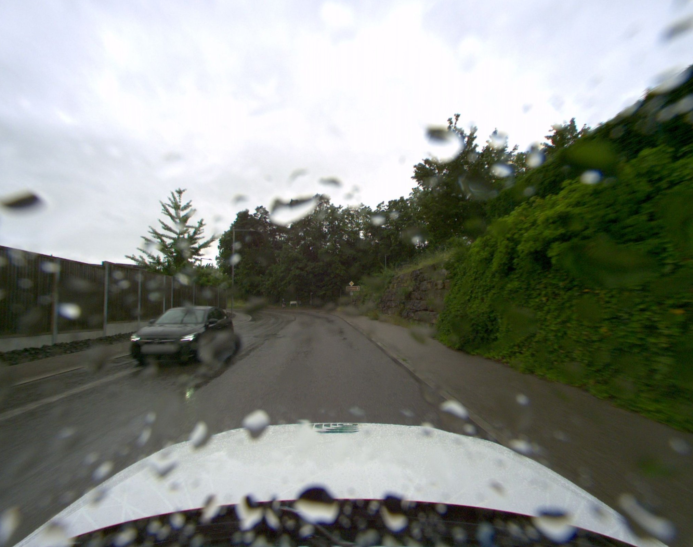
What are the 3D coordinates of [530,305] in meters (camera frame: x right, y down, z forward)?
(3.87, 0.68, 7.28)

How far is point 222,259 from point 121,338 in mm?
67567

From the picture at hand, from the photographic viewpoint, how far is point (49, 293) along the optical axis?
1003cm

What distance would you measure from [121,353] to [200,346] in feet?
10.3

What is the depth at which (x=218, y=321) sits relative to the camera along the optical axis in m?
9.49

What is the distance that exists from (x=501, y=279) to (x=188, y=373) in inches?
328

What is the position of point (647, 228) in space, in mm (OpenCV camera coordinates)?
(4284, -616, 5100)

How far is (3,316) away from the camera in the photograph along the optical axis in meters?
8.47

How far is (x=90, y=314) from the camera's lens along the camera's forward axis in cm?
1182

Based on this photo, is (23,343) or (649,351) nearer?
(649,351)

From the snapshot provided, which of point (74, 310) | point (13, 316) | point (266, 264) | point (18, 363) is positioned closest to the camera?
point (18, 363)

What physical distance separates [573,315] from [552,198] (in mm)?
2444

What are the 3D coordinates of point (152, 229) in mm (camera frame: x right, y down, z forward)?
(-13713, -3068, 22771)

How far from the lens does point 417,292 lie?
1722 centimetres

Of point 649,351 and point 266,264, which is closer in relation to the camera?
point 649,351

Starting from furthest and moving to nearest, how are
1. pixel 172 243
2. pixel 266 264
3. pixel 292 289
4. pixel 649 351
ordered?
pixel 266 264 → pixel 292 289 → pixel 172 243 → pixel 649 351

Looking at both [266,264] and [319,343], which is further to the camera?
[266,264]

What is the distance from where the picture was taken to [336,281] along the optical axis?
55.4 metres

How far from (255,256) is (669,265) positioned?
70371 millimetres

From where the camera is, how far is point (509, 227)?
8012 mm

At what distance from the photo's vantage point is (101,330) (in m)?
12.3

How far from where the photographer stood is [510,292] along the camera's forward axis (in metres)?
8.04

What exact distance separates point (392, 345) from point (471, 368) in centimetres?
368
